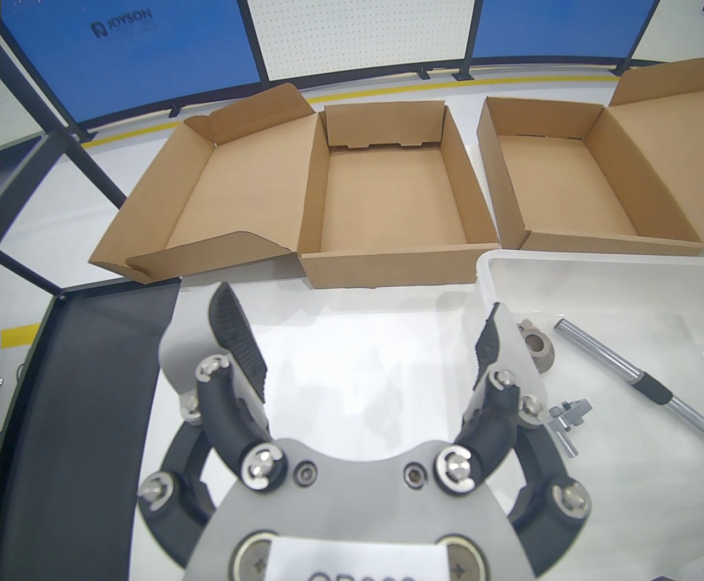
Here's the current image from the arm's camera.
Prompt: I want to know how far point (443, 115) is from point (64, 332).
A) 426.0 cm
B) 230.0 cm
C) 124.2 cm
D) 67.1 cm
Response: D)

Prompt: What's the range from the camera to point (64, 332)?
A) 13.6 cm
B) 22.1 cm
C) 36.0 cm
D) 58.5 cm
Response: C)

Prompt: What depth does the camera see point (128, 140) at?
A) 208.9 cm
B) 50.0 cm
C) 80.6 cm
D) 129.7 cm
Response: D)

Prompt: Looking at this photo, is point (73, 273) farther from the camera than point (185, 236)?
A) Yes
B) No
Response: A)

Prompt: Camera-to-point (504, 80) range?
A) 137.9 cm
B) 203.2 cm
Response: A)

